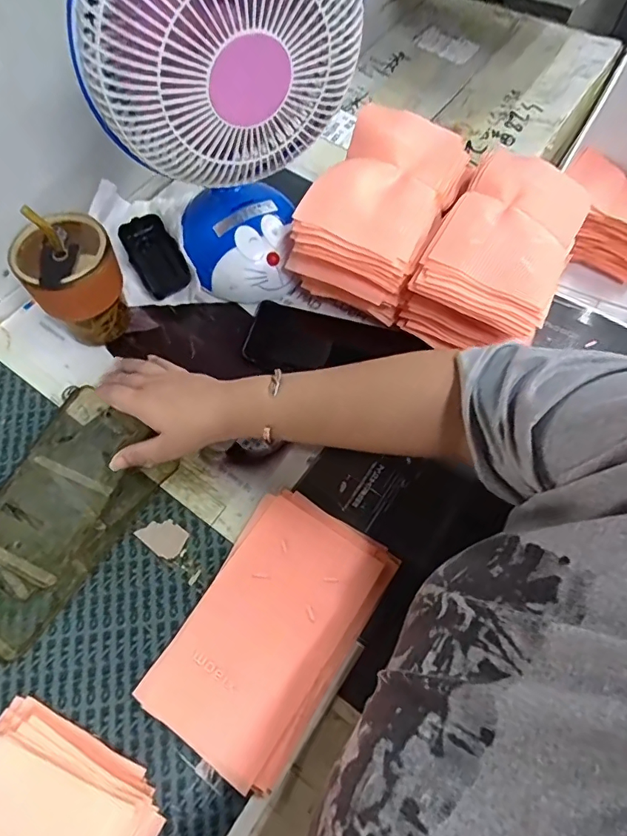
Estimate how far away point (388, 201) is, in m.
0.464
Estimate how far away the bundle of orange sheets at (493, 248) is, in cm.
48.1
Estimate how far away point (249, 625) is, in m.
0.390
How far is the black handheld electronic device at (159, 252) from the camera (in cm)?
55.2
